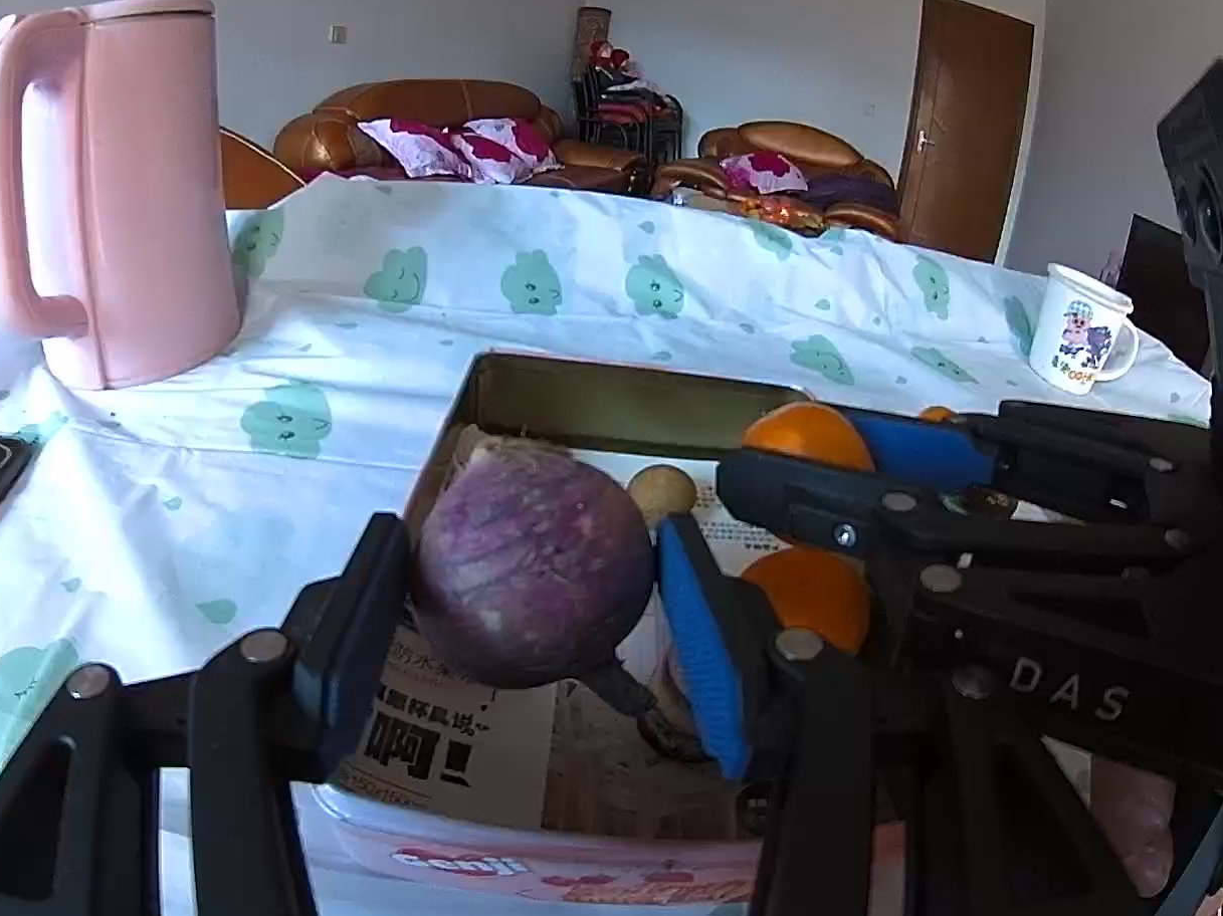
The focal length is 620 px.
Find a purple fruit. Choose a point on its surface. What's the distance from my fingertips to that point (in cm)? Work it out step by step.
Where the fingertips would meet: at (530, 532), depth ≈ 13.1 cm
Purple fruit: at (535, 561), depth ≈ 10.0 cm
Forward = object depth - fingertip depth = 10.0 - 13.1 = -3.1 cm
Right of the fingertips ≈ 0.1 cm
Down from the fingertips ≈ -0.3 cm
Total distance = sqrt(forward^2 + right^2 + down^2) = sqrt((-3.1)^2 + 0.1^2 + (-0.3)^2) = 3.1 cm
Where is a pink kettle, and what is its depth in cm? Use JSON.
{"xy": [93, 112], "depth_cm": 23.2}
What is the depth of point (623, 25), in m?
4.20
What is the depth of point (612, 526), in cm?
10.8
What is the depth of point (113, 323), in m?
0.28
